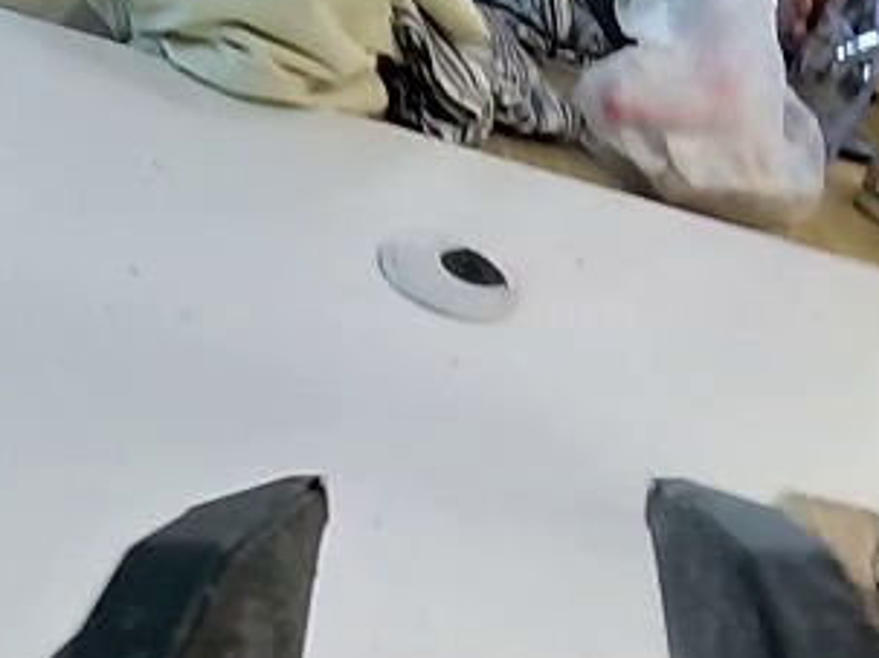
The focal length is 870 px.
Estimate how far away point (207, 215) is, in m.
0.320
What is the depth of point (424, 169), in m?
0.404
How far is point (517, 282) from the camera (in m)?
0.358
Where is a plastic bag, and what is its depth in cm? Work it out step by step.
Location: (688, 105)
Endpoints: (579, 91), (777, 34)
Apparent span = √((777 − 579)² + (91 − 34)²) = 206 px
Real span ≈ 12.2 cm
Depth = focal length × real span / apparent span = 870 × 12.2 / 206 = 51.5 cm
